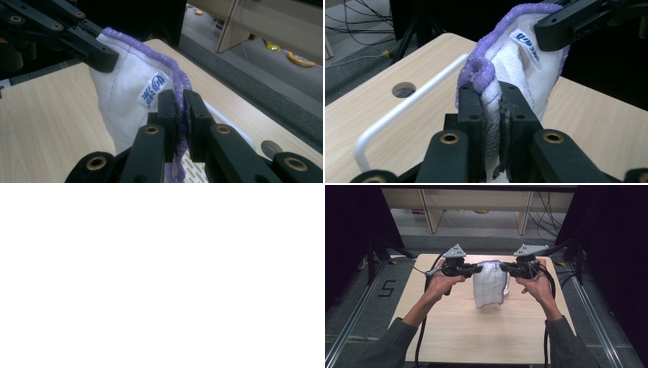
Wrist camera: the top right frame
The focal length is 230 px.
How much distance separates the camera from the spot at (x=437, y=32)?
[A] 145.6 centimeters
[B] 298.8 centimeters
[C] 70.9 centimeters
[A]
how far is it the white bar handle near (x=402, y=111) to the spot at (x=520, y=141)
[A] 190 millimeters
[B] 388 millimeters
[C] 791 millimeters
[B]
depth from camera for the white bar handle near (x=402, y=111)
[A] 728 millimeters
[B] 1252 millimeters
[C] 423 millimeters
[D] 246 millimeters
[C]
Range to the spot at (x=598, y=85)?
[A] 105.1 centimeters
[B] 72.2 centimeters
[A]
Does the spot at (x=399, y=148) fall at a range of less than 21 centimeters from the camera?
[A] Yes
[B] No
[B]
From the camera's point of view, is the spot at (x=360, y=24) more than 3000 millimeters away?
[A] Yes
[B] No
[B]
